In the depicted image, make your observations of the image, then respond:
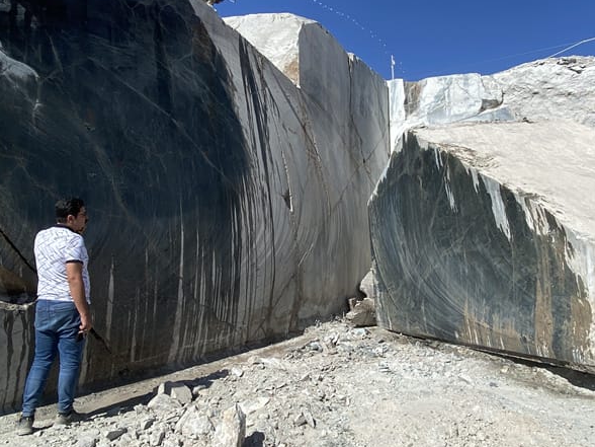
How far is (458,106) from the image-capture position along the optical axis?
238 inches

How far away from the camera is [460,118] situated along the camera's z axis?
6.01 metres

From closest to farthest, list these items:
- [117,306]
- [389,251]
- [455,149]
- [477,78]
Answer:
[117,306], [455,149], [389,251], [477,78]

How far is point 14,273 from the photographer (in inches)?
82.2

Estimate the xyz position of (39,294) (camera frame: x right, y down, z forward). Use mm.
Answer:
(-986, 270, 1932)

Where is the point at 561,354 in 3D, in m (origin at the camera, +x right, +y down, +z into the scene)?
(1.24, 0.61, 2.33)

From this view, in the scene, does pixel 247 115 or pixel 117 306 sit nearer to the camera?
pixel 117 306

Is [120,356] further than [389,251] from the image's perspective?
No

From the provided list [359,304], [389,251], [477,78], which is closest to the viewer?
[389,251]

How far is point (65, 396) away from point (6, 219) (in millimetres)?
759

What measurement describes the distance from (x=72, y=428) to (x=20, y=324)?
0.47 meters

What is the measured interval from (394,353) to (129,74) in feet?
7.40

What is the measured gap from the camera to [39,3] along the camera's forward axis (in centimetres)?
223

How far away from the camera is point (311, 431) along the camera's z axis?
1986mm

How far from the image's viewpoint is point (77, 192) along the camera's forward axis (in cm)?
228

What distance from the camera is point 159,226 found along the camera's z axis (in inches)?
102

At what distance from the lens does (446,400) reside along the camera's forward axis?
7.45 feet

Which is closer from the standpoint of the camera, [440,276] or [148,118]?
[148,118]

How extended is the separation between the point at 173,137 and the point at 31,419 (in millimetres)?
1506

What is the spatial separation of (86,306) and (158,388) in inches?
24.9

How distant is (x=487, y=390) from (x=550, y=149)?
1549 mm

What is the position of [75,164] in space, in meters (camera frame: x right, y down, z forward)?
(-1.02, -0.27, 2.29)

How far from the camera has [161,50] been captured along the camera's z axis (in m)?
2.75
